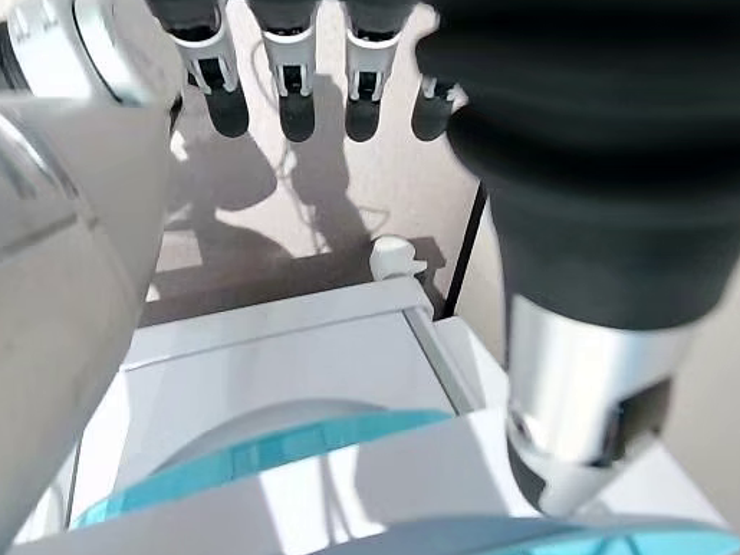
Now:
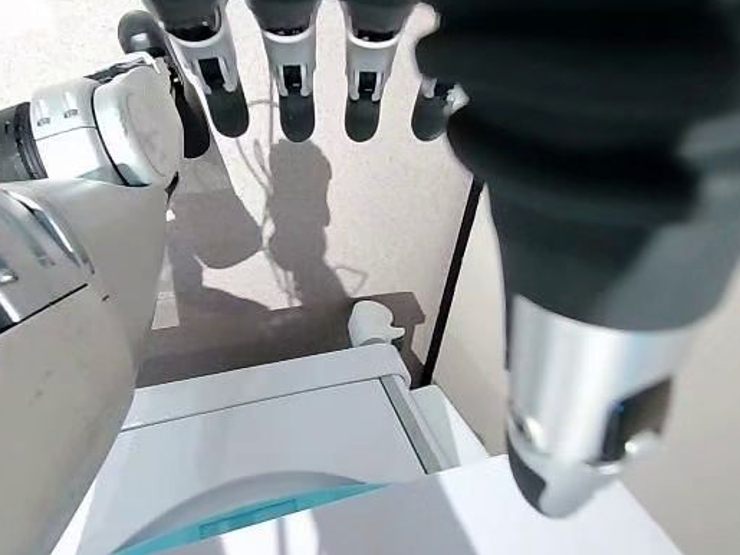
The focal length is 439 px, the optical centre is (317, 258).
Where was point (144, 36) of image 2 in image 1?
out of view
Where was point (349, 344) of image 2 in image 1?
[372, 278]
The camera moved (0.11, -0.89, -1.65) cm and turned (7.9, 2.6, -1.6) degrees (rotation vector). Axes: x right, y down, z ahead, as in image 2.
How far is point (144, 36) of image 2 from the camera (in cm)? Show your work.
Match in image 1: out of view, so can't triangulate
Estimated depth: about 53.0 cm
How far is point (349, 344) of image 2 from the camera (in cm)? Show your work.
Match in image 1: (372, 278)
Lens distortion: small
With the camera's turn undone = (372, 278) rotated by (-7.9, -2.6, 1.6) degrees = (351, 340)
Shift in y = 340 - 344 = -4 px, too small to triangulate
Estimated depth: about 85.0 cm
